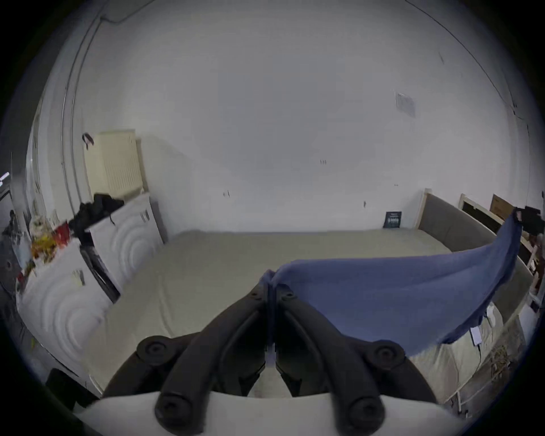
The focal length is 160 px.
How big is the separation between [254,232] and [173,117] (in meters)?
1.020

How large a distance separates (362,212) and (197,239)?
119.2cm

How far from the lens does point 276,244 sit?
97.3cm

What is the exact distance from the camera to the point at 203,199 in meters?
1.082

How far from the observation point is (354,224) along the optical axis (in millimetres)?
1111

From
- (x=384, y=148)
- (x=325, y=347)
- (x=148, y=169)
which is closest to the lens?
(x=325, y=347)

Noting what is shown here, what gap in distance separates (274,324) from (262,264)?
2.386 ft

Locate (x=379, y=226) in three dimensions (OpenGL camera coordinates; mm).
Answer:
(850, -64, -1109)

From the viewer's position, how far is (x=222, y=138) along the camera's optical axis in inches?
35.81

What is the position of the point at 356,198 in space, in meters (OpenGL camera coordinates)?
(0.588, 0.141, -1.031)

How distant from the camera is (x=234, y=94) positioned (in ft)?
2.576

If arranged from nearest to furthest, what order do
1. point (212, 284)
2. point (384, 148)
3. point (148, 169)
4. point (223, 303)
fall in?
point (223, 303)
point (212, 284)
point (384, 148)
point (148, 169)

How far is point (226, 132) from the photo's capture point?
0.891 m

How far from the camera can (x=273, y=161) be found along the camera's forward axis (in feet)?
3.156

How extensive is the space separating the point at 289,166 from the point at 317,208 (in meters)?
0.340

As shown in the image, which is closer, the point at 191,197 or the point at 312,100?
the point at 312,100

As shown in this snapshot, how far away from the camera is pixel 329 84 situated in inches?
28.72

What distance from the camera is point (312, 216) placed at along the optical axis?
109.6cm

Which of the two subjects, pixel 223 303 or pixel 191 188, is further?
pixel 191 188

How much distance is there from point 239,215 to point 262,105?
0.745 metres

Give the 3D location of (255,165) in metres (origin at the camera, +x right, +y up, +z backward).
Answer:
(-0.114, 0.336, -0.977)

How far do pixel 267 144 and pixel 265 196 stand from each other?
342 mm

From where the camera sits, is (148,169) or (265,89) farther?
(148,169)
